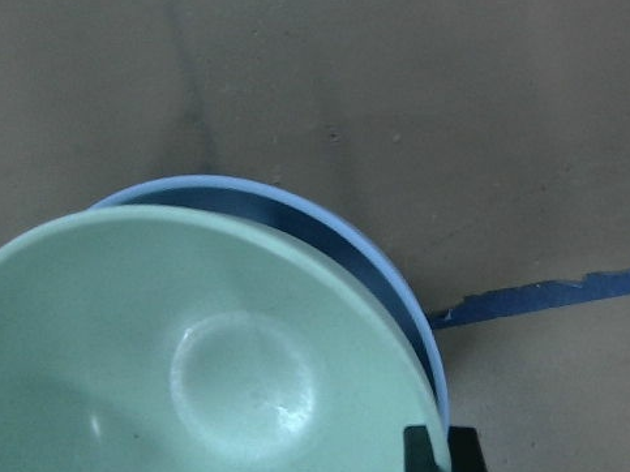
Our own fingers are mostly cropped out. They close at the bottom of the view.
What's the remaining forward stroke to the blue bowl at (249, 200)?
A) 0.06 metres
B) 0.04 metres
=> A)
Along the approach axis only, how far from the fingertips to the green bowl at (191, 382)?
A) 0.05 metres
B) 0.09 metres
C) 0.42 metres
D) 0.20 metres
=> A)
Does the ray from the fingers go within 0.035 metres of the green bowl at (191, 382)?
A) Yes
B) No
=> B)
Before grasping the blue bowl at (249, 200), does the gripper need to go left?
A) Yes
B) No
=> A)
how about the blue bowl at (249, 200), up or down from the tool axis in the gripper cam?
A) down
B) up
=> B)
